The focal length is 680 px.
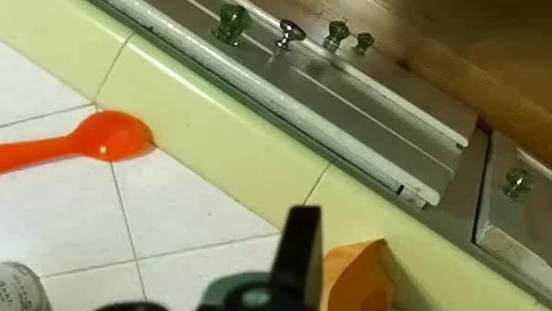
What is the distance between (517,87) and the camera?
4.096 ft

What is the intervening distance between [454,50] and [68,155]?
3.099 feet

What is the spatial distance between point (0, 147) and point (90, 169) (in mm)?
65

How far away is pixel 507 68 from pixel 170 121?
3.119 ft

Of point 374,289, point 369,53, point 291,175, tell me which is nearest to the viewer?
point 374,289

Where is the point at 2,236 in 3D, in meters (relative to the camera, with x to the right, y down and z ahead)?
(-0.191, 0.057, 0.516)

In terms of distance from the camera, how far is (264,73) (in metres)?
0.535

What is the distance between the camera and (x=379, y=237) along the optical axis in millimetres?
421

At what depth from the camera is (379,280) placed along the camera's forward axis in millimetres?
404

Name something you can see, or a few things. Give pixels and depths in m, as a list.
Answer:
- pouch (358,281): 0.372 m
- orange-red spoon (53,149): 0.483 m

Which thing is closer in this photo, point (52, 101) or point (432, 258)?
point (432, 258)

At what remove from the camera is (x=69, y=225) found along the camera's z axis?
498 mm

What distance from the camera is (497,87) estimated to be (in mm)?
1260

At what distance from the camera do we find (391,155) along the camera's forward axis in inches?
20.33

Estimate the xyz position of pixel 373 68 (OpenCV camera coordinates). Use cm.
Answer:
(14.4, -12.8, 99.0)

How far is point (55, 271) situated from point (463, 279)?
0.285 metres

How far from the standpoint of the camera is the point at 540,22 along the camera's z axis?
122.0 cm

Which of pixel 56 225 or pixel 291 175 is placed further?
pixel 56 225
